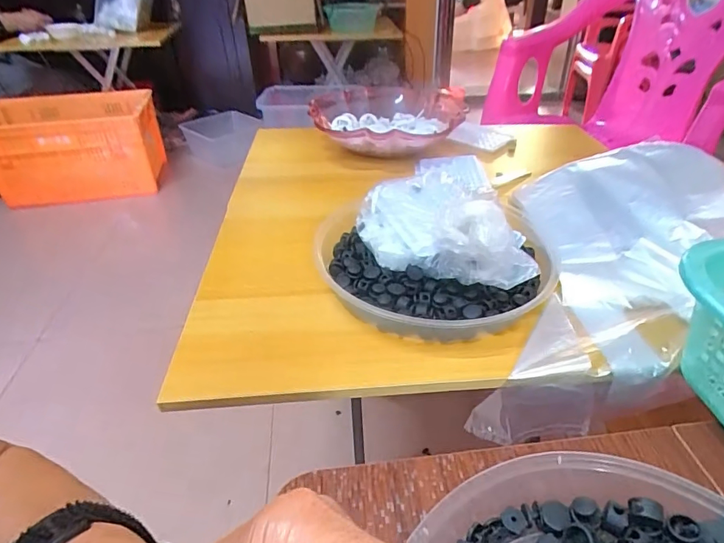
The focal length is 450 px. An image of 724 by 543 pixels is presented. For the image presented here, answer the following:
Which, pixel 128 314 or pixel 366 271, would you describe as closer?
pixel 366 271

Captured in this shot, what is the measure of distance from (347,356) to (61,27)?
199.6 cm

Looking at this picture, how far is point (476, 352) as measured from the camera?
1.237 ft

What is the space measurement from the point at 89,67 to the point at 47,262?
2.449 ft

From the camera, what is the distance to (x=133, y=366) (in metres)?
1.669

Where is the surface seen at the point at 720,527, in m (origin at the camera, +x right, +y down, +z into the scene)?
(0.192, 0.137, 0.231)

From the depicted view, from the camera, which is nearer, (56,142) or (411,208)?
(411,208)

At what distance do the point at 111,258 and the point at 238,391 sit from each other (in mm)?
1548

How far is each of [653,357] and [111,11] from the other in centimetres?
197.8

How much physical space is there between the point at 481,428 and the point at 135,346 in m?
1.583

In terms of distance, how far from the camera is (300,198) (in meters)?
0.617

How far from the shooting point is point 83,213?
64.97 inches

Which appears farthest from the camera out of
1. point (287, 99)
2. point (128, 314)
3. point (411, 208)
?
point (287, 99)

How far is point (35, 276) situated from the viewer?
64.20 inches

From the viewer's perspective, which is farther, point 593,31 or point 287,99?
point 593,31

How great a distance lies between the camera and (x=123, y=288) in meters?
1.687

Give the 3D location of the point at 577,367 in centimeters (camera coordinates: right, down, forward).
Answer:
(17.8, 7.9, 36.2)

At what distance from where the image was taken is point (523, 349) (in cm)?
37.5

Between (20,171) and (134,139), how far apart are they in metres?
0.338

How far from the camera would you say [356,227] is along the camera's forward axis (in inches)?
19.10

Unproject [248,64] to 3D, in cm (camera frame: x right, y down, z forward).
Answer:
(-47.3, -87.4, 194.7)

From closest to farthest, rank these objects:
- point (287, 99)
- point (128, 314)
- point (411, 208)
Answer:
point (411, 208) → point (128, 314) → point (287, 99)

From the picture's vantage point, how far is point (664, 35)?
1234mm
